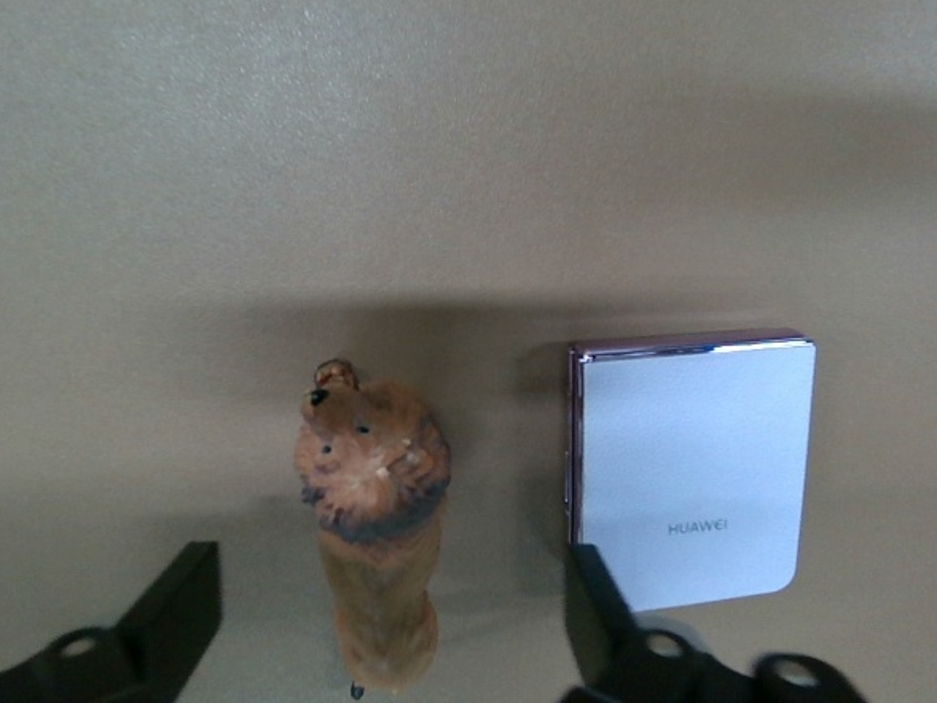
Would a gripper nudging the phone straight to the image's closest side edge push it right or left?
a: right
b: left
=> a
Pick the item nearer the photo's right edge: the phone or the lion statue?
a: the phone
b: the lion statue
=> a
